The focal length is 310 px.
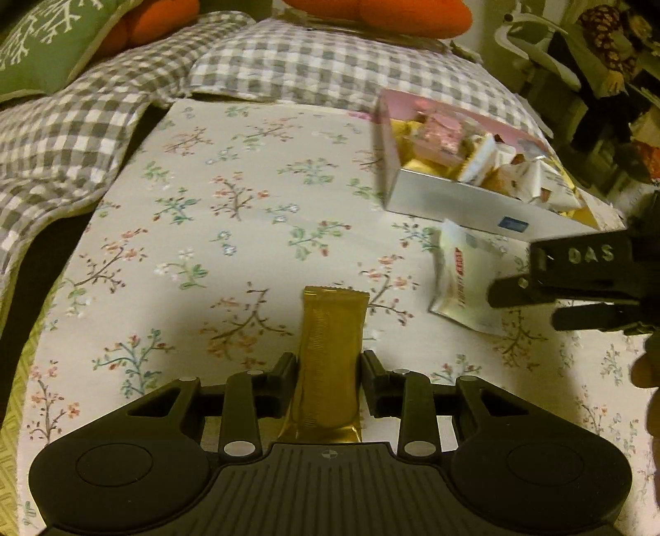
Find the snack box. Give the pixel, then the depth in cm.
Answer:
(454, 202), 23.9 cm

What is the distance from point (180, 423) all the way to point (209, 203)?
20.1 cm

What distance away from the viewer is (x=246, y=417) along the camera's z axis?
72 millimetres

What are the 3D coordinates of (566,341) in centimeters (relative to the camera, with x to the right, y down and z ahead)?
(20.3, 4.9, 20.6)

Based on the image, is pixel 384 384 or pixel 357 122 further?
pixel 357 122

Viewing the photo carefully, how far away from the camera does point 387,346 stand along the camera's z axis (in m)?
0.190

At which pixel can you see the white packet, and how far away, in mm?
(464,280), 224 mm

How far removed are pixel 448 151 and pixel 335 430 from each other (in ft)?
0.720

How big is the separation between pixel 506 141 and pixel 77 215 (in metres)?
0.520

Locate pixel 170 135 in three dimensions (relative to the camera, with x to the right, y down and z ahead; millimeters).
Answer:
(-175, -163, 274)

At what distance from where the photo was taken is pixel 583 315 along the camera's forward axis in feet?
0.552

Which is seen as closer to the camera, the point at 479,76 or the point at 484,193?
the point at 484,193

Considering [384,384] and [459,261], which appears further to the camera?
[459,261]

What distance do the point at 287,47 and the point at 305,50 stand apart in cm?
2.3

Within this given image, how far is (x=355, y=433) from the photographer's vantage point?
12.3 cm

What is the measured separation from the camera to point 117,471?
0.043 m

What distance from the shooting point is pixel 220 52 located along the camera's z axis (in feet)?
0.990

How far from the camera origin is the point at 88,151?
7.94 inches

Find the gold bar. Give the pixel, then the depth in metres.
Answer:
(330, 355), 0.140 metres

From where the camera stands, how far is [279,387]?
0.329 feet
